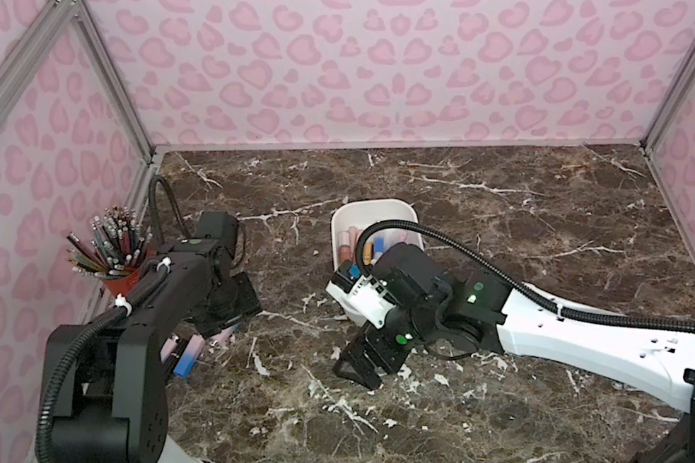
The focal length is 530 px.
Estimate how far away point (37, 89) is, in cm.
90.2
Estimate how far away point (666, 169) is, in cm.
124.2
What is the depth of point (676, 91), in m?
1.138
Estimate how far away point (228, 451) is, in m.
0.822
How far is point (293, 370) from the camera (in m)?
0.905
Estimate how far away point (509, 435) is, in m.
0.831
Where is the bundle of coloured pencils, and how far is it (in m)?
(115, 234), 0.869 m
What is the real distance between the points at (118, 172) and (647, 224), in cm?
114.3
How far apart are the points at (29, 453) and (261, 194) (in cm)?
60.4
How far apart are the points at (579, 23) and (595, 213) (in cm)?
39.1
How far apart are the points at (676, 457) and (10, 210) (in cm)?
96.2
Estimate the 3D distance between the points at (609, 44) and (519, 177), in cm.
32.7
